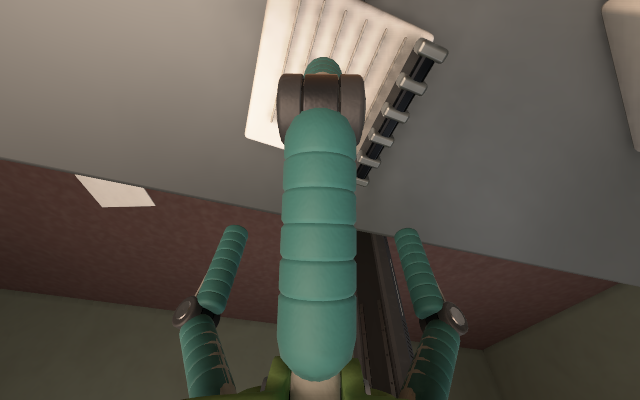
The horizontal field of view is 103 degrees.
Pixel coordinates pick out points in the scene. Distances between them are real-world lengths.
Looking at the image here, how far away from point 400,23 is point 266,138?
0.493 ft

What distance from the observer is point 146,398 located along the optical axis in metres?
1.795

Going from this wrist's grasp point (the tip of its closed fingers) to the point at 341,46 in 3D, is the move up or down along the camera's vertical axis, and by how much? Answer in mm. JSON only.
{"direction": "up", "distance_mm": 120}

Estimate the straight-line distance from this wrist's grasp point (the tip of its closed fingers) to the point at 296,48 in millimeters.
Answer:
140

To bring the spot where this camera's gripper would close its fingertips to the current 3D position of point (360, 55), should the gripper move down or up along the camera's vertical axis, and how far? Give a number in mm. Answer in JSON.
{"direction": "up", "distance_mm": 115}

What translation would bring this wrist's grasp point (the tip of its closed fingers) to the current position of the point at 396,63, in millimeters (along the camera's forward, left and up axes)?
(77, -62, 110)

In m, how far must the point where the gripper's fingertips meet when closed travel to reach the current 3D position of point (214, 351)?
0.081

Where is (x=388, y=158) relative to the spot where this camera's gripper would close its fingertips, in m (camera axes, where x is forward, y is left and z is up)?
(0.159, -0.078, 0.045)

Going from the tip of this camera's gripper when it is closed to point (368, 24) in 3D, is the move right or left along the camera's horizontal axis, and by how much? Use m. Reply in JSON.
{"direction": "right", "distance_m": 0.036}

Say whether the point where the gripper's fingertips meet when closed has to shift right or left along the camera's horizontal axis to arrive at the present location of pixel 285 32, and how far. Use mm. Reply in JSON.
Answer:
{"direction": "left", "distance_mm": 28}

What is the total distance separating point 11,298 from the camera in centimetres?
199.8

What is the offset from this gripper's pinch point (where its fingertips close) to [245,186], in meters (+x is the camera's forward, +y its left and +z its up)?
(0.190, 0.096, 0.014)

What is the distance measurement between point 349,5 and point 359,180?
0.142 m

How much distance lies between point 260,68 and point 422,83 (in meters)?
0.132

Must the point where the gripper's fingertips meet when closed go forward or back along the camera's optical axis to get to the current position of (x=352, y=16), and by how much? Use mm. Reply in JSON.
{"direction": "forward", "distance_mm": 56}

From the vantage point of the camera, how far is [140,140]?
0.924 ft

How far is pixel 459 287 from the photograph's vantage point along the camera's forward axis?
189.7cm

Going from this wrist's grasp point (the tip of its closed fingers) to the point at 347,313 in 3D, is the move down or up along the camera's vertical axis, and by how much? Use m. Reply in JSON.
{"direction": "down", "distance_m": 0.021}

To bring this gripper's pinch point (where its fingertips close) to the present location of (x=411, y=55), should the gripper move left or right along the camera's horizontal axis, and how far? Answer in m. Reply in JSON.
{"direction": "right", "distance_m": 0.071}

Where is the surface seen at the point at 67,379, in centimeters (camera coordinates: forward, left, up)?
(175.9, 175.1, -124.5)
